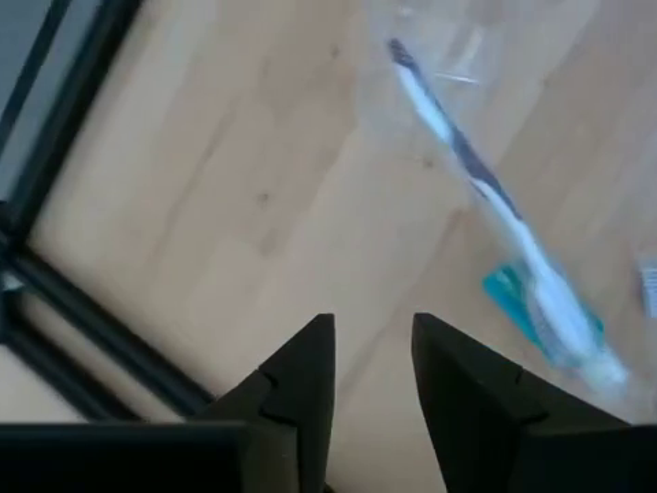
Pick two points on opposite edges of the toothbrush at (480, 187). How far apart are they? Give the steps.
Physical size ~ 25.3 cm
Opposite edges: (387, 44), (609, 383)
Size in pixels = sqrt((609 - 387)**2 + (383 - 44)**2) = 405 px
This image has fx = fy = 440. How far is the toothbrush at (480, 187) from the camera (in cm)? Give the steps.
Distance from the camera = focal length * physical size / size in pixels = 440 * 25.3 / 405 = 27.5 cm
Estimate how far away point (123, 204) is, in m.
0.354
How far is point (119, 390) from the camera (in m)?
0.341
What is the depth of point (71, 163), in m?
0.369
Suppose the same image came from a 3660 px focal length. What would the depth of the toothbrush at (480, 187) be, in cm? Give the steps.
Distance from the camera = focal length * physical size / size in pixels = 3660 * 25.3 / 405 = 228.6 cm
